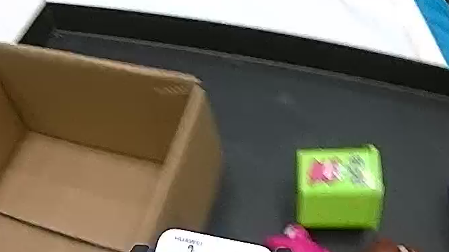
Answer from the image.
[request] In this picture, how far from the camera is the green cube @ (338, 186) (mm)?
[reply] About 295mm
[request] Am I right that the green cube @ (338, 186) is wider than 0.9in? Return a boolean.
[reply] True
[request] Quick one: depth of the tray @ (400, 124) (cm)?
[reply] About 37.0cm
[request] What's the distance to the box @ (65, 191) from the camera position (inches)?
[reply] About 13.3in
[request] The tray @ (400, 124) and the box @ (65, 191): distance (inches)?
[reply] About 10.0in
